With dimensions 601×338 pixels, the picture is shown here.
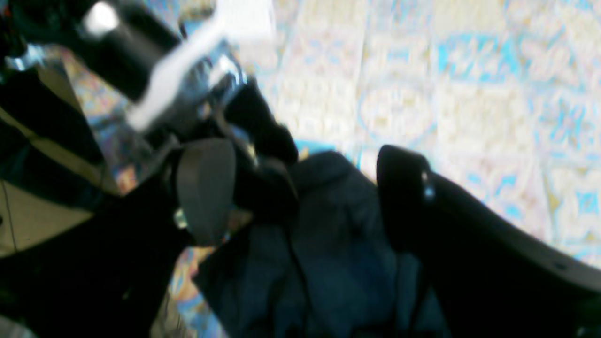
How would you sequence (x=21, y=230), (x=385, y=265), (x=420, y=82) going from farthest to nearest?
(x=21, y=230), (x=420, y=82), (x=385, y=265)

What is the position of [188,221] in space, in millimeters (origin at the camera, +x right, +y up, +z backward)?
(-35, -16, -79)

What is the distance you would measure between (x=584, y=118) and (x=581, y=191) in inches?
3.59

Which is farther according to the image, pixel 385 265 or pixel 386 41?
pixel 386 41

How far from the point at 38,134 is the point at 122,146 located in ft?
2.817

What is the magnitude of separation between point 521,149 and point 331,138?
195mm

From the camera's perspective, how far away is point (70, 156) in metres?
0.973

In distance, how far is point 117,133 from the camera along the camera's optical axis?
11.56 inches

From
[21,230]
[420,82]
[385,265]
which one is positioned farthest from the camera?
[21,230]

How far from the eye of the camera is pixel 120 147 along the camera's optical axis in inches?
11.25

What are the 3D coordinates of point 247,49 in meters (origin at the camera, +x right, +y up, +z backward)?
(-0.070, 0.157, -0.337)

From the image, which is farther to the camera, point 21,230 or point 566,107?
point 21,230

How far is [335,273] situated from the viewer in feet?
0.711

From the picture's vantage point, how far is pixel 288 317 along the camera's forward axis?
0.681 ft

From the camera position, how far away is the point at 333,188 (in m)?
0.248

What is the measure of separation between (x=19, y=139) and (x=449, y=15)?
1067 mm

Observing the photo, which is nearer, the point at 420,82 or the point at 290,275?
the point at 290,275

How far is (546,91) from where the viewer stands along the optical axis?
0.290 meters

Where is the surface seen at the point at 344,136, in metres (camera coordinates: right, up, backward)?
(0.047, 0.035, -0.277)

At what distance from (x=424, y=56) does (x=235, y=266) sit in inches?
12.73

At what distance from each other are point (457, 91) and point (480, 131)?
55mm

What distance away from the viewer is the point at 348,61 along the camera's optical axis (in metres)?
0.321

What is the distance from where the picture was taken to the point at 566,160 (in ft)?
0.836
